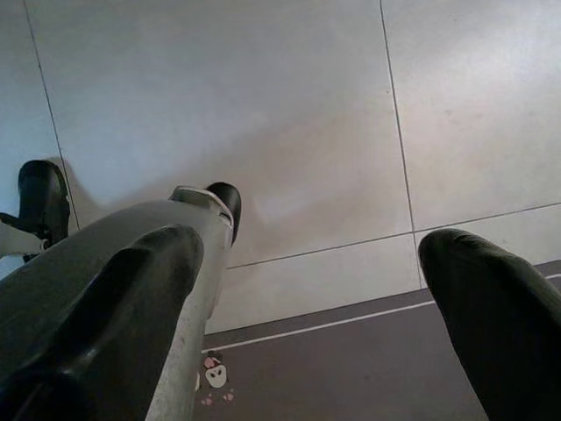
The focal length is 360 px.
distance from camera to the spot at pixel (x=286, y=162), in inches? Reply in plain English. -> Measured from the camera, the spot at pixel (x=286, y=162) is 23.8 in away.
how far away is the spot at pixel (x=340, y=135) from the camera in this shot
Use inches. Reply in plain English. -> Looking through the camera, the spot at pixel (x=340, y=135) is about 23.8 in away.
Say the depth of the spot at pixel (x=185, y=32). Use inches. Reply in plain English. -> From the lens, the spot at pixel (x=185, y=32) is about 22.1 in away.
